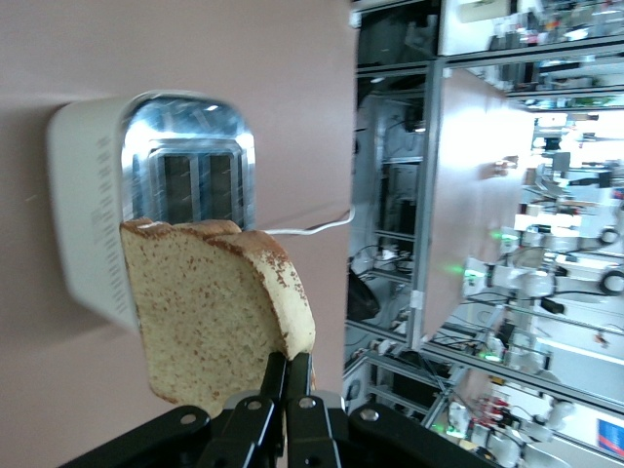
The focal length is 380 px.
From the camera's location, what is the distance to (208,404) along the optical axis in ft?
0.644

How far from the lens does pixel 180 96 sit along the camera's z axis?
1.126 ft

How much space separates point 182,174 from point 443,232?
1.432 meters

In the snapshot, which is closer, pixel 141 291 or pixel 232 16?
pixel 141 291

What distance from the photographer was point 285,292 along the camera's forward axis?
15.6cm

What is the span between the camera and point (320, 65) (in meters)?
0.776

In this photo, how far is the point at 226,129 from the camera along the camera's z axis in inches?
15.27

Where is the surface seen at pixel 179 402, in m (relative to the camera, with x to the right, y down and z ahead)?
(-0.077, 0.095, 0.214)

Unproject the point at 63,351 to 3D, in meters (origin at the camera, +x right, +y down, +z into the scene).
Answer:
(-0.309, 0.143, 0.461)

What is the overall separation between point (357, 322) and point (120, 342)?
1.429 metres

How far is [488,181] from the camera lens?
2.127m

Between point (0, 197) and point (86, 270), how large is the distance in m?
0.111

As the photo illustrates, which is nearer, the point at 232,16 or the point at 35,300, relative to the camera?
the point at 35,300

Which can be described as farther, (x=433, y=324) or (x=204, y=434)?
(x=433, y=324)

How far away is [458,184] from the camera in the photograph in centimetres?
168.5

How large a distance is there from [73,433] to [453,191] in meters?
1.552

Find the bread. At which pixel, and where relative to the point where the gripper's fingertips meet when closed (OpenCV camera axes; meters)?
(210, 313), offset (-0.039, -0.023, 0.015)

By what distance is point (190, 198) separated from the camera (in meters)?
0.373
